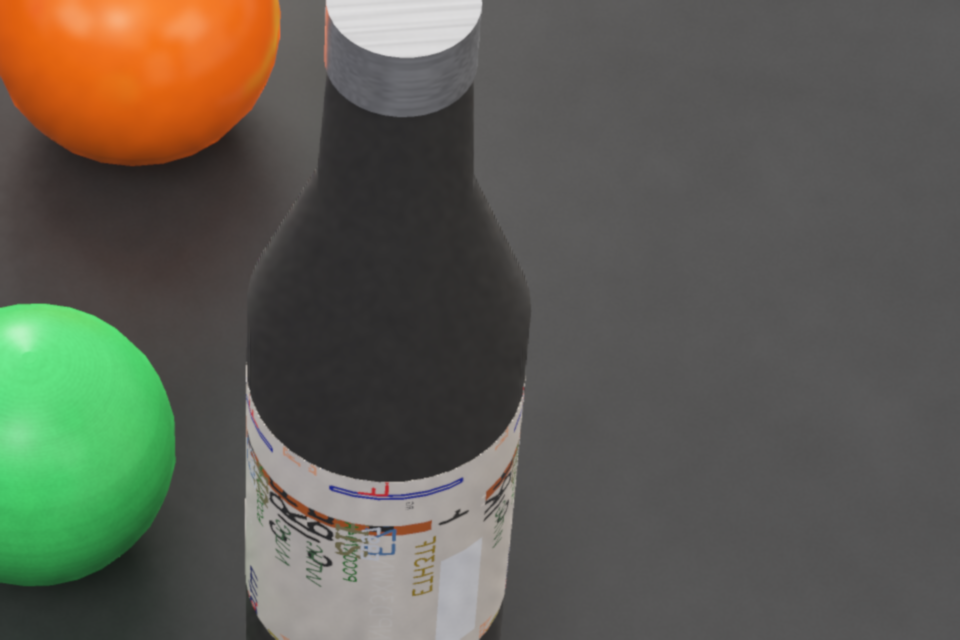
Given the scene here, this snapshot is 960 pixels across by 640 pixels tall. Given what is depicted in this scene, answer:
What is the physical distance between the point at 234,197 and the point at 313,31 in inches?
2.47

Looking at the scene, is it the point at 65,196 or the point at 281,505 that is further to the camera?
the point at 65,196

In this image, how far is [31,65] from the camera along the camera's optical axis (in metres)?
0.99

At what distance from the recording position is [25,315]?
916mm

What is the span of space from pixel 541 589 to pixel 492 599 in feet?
0.21

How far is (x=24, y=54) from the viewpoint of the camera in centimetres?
98.9

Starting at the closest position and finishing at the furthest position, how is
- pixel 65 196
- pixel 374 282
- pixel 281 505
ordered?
1. pixel 374 282
2. pixel 281 505
3. pixel 65 196

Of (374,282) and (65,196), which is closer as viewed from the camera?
(374,282)

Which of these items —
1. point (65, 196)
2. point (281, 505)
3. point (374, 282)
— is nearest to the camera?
point (374, 282)

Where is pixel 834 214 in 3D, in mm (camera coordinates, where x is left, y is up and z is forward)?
(-93, 28, 1030)

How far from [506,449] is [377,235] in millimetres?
78

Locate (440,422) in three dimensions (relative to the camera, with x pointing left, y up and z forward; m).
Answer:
(0.008, -0.021, 0.814)

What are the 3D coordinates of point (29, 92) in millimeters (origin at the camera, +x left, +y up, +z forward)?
(114, 58, 994)

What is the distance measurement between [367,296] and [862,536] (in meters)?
0.22

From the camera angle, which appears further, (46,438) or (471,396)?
(46,438)

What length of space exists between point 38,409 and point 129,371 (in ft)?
0.09

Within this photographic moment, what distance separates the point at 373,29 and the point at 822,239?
298 mm

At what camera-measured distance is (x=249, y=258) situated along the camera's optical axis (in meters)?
1.01

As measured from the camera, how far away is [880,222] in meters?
1.03

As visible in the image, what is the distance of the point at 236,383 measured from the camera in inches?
38.82

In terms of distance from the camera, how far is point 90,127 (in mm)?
992

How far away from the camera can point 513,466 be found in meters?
0.86

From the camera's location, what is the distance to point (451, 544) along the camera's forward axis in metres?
0.85
